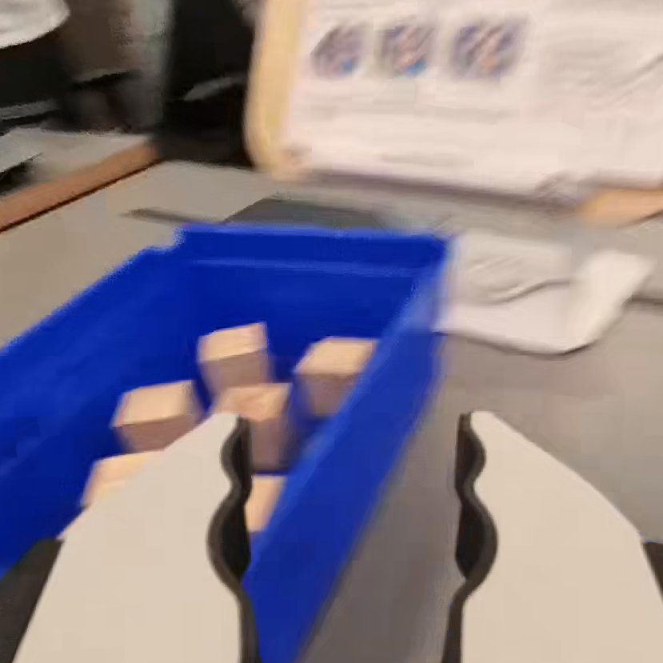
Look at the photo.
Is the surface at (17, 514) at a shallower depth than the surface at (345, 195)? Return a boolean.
true
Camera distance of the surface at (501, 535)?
about 88 millimetres
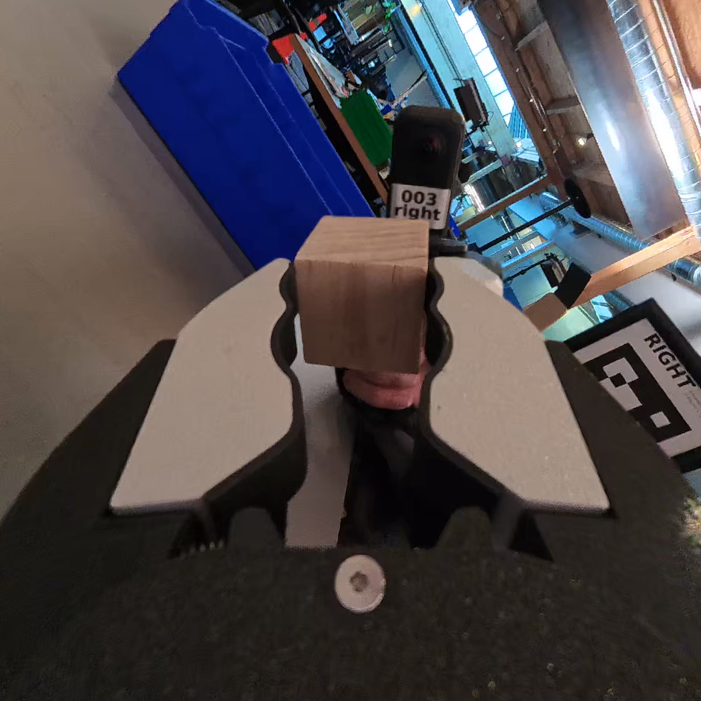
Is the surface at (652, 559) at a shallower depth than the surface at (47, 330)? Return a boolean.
true
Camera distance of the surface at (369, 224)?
about 139 millimetres
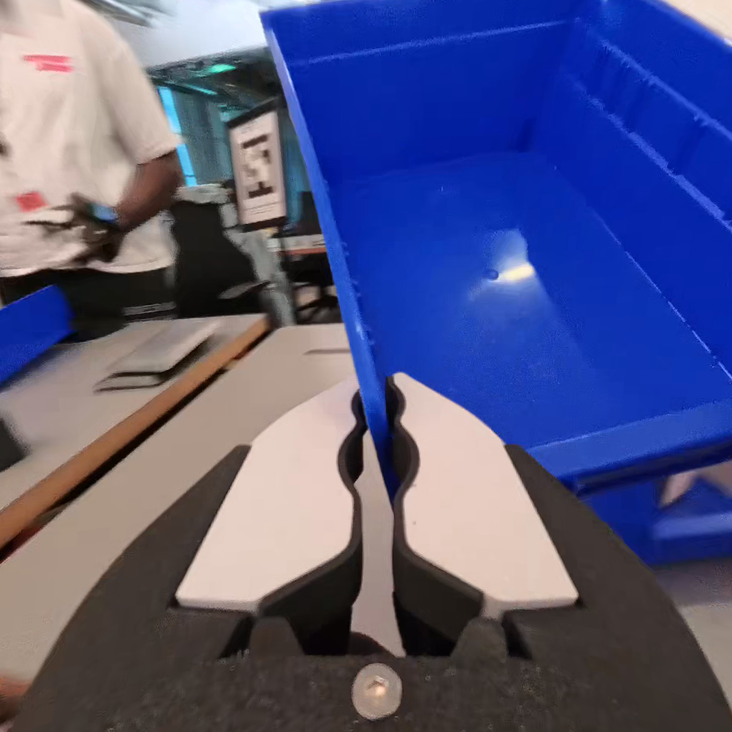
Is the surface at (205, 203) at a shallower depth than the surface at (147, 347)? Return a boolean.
false
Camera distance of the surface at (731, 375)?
about 203 millimetres
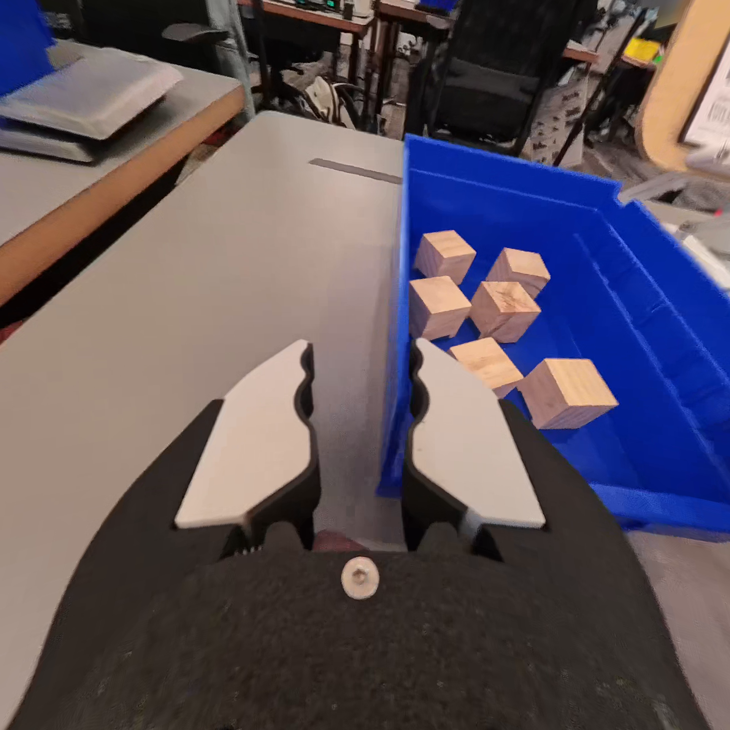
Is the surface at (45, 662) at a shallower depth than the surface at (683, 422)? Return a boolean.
true
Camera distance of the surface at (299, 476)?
about 69 millimetres
